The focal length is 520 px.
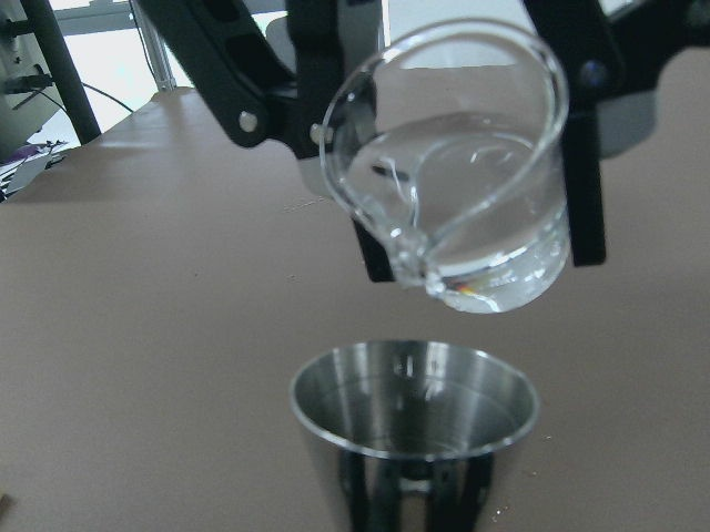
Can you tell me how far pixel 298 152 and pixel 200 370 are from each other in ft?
0.951

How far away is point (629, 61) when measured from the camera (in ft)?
0.309

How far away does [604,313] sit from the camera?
0.380 metres

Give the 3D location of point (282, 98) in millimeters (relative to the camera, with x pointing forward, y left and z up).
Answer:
(115, 16, 38)

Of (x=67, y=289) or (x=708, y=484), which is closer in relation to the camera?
(x=708, y=484)

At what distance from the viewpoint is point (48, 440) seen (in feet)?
1.088

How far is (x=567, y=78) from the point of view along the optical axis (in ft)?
0.318

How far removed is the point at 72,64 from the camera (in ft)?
2.875

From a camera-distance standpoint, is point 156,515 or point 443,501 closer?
point 443,501

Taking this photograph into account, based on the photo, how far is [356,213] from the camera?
0.376ft

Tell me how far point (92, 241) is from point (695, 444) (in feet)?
1.869

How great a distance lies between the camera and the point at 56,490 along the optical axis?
0.979ft

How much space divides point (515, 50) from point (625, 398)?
0.280 meters

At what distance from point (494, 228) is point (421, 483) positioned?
5.1 cm

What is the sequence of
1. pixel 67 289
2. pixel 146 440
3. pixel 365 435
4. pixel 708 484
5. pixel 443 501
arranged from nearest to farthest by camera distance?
pixel 443 501, pixel 365 435, pixel 708 484, pixel 146 440, pixel 67 289

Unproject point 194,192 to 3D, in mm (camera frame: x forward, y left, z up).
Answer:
(658, 205, 98)

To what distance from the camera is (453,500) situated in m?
0.083

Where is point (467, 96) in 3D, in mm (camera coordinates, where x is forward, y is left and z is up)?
(102, -22, 34)

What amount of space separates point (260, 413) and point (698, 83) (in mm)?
878

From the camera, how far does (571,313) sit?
384 mm

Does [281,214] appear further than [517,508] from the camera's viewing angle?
Yes

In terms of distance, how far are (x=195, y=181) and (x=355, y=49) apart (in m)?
0.626

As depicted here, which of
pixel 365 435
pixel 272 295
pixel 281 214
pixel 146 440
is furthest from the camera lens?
pixel 281 214
